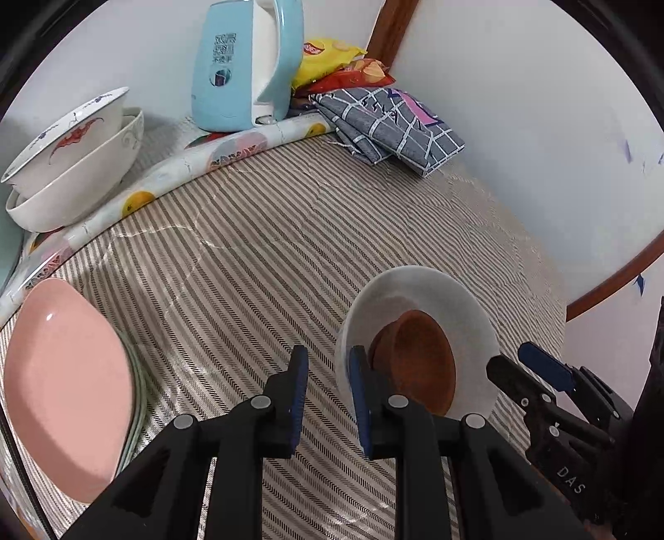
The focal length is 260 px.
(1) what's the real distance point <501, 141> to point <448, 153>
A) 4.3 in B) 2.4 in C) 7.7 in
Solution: C)
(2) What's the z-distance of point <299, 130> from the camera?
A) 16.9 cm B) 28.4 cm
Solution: B)
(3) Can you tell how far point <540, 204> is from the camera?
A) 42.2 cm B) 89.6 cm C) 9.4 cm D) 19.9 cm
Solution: A)
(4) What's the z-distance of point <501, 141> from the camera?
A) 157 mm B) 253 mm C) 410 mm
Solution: C)
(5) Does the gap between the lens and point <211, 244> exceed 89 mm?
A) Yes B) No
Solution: A)
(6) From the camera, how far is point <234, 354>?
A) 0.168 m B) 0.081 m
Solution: A)
